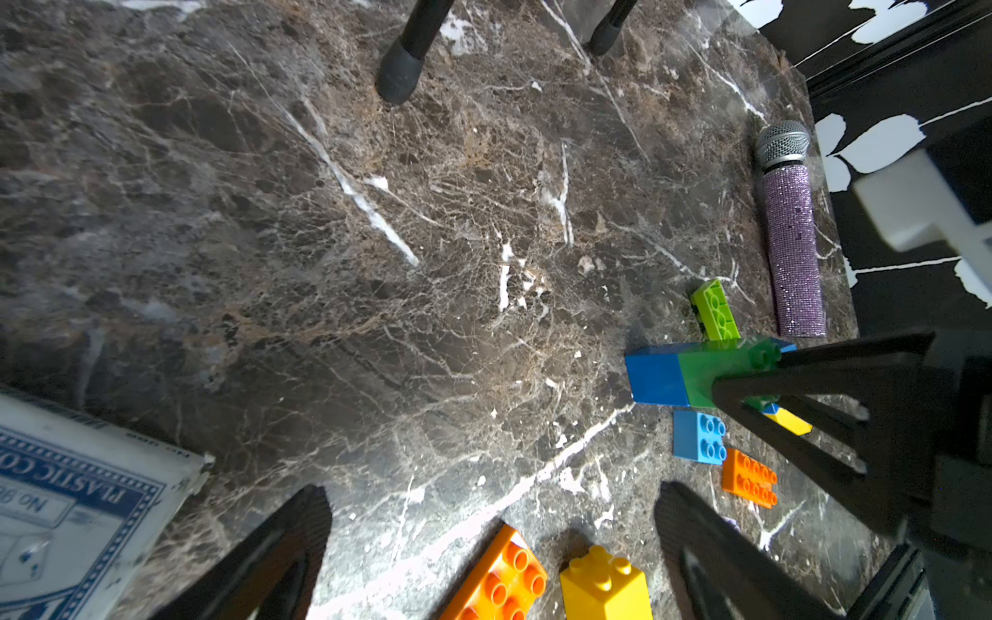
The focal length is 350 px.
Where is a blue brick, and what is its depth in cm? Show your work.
Position in the image: (697, 437)
Opposite edges: (673, 437), (722, 437)
Span in the image = 722 - 673 = 49 px
Actual span ≈ 3.7 cm
Distance = focal length × actual span / span in the image = 350 × 3.7 / 49 = 26.4 cm
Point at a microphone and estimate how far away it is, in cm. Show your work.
Position in the image: (783, 140)
Opposite edges: (781, 122), (799, 336)
Span in the image = √((799 - 781)² + (336 - 122)²) = 215 px
Actual span ≈ 23.1 cm
Distance = focal length × actual span / span in the image = 350 × 23.1 / 215 = 37.6 cm
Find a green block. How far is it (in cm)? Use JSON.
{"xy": [718, 358], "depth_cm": 20.2}
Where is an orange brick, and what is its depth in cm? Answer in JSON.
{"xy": [504, 584], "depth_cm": 16.4}
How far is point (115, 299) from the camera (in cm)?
11.7
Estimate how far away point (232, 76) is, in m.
0.146
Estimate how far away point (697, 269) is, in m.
0.321
